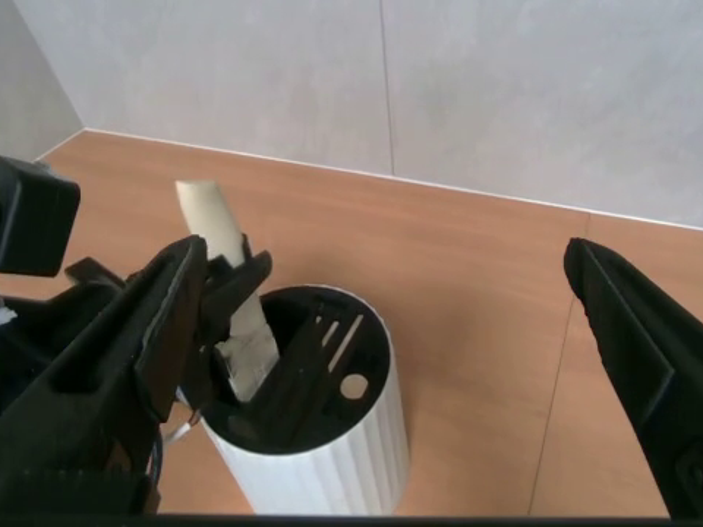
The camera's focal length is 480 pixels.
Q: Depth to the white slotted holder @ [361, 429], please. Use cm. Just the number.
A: 31.8
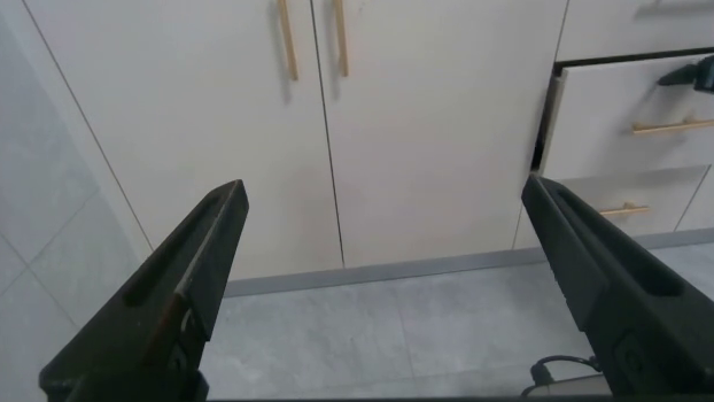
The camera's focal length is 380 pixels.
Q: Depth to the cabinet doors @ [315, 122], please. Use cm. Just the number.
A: 68.4
